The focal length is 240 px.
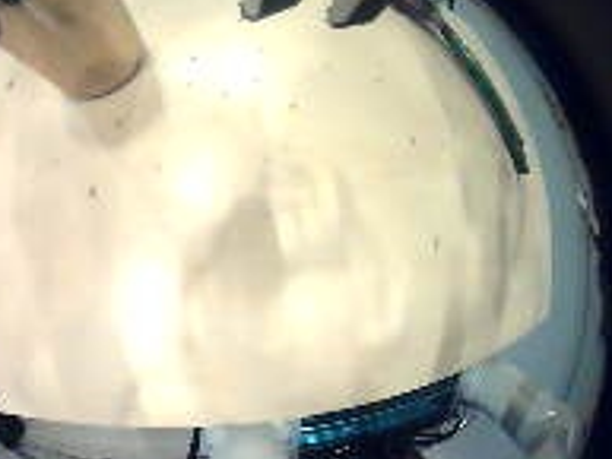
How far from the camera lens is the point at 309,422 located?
29.2 cm

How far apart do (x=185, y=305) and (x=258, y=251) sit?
87 millimetres

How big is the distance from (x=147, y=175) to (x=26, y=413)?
38.5 cm

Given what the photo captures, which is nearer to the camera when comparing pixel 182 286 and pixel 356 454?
pixel 182 286

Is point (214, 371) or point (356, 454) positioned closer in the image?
point (214, 371)

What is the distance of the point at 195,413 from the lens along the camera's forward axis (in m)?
0.19

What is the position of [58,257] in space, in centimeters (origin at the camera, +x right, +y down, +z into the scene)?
(-23.8, 1.2, 14.9)

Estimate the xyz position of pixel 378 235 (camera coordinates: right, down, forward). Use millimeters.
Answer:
(76, 4, 270)

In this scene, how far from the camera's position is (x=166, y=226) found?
0.639 ft

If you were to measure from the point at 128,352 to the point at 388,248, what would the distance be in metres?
0.30

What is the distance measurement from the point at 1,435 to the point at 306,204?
196.4 cm

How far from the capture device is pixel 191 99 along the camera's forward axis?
21.2 centimetres

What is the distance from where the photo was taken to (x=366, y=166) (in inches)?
10.60

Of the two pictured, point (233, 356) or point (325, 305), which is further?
point (325, 305)

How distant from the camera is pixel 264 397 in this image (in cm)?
22.1

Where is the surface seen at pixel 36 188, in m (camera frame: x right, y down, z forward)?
(-0.261, -0.072, 0.144)

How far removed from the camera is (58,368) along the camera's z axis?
132 mm

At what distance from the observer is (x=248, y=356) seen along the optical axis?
216 mm

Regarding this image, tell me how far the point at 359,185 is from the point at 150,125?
211 millimetres

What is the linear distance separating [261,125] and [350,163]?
0.09 m

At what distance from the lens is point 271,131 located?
236 mm
